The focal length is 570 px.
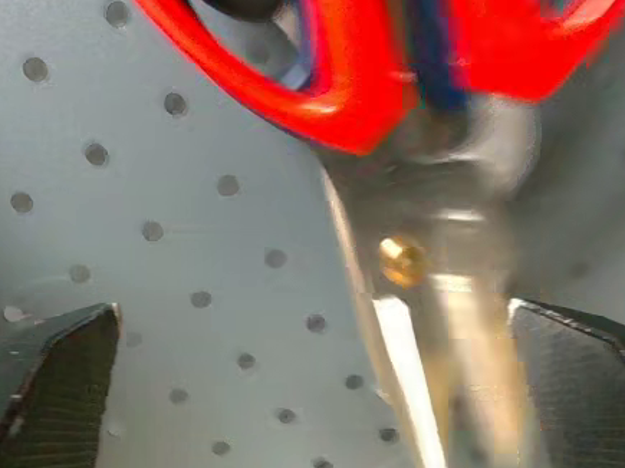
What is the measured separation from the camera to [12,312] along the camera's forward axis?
163 millimetres

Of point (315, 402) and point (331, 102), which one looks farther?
point (315, 402)

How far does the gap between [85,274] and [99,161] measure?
3.5 cm

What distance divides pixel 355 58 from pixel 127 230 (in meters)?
0.096

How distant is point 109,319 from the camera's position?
92 millimetres

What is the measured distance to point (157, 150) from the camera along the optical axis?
0.485ft

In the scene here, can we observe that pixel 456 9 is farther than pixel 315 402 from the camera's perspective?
No

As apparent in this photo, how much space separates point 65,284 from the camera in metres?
0.162

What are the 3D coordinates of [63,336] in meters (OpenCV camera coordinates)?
(-0.034, 0.014, 0.075)

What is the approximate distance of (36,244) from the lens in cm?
15.7

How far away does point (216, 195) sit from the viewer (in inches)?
5.99

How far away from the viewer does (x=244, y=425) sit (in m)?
0.186

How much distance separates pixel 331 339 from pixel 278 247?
35mm

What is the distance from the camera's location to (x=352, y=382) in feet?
0.588

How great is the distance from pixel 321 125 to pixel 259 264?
7.8cm

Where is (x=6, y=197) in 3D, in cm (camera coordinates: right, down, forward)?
(-8.5, -1.0, 15.2)

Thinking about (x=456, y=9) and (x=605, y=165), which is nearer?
(x=456, y=9)

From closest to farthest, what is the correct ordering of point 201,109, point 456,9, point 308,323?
point 456,9, point 201,109, point 308,323

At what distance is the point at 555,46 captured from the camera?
0.275 feet

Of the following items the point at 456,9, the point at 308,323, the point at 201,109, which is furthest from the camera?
the point at 308,323

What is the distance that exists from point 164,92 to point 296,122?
6.7cm

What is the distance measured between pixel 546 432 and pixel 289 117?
66mm

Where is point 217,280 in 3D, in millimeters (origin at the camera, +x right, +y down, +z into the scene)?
(-28, 14, 163)
